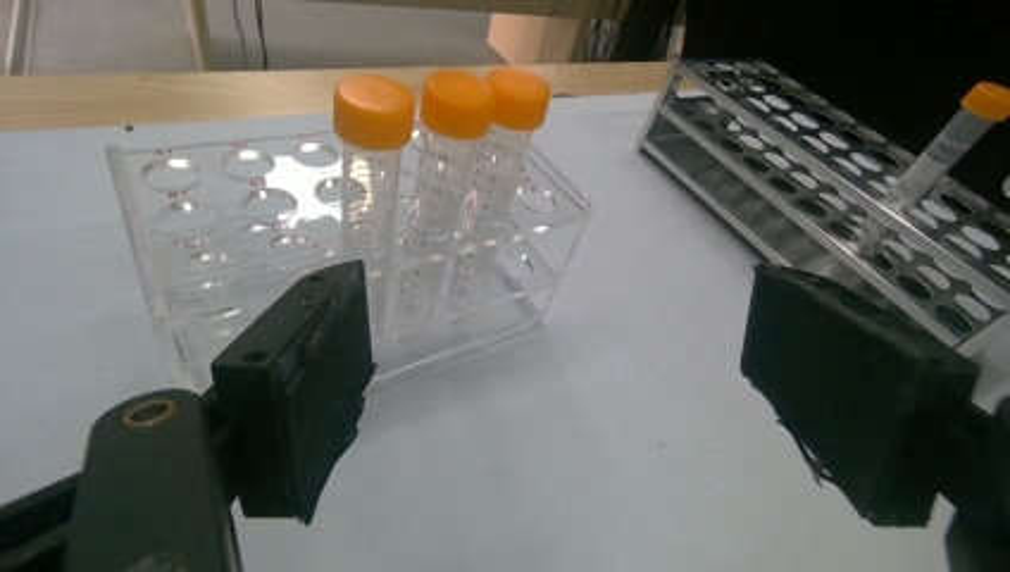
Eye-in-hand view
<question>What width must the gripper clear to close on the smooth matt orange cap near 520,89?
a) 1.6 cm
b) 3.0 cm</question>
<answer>a</answer>
